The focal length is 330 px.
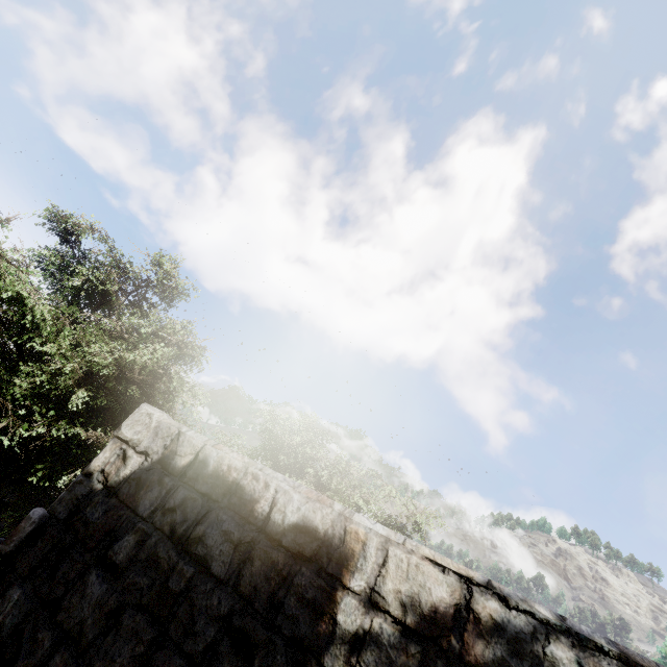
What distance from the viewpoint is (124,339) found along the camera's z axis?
7.45 m

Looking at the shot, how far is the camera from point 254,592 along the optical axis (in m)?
2.43

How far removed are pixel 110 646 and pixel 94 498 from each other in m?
1.30

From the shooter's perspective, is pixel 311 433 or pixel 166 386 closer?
pixel 166 386

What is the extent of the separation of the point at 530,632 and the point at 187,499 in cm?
273

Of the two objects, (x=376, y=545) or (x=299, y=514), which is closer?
(x=376, y=545)

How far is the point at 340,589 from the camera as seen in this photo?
2326 millimetres

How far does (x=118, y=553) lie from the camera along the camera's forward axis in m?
2.84

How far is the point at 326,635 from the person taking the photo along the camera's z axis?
2.18 metres

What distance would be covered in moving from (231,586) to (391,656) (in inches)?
47.3

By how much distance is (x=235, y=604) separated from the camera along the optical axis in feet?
7.88

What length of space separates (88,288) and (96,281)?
0.68 m

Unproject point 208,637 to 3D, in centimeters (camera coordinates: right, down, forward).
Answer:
(-86, 210, 231)

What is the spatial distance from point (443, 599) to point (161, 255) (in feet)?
26.4

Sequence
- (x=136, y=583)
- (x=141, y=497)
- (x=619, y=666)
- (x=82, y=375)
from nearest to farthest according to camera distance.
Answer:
(x=619, y=666), (x=136, y=583), (x=141, y=497), (x=82, y=375)

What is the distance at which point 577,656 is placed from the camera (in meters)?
1.88

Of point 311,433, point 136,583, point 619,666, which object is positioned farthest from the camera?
point 311,433

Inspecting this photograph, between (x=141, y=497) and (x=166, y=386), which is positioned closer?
(x=141, y=497)

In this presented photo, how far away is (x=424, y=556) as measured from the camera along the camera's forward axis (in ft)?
7.71

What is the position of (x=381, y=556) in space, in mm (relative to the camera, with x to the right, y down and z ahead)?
(350, 1605, 2406)

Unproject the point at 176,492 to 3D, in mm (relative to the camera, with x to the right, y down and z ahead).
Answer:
(-1460, 1479, 3104)

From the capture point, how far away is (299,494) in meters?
2.84

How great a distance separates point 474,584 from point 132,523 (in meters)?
2.84
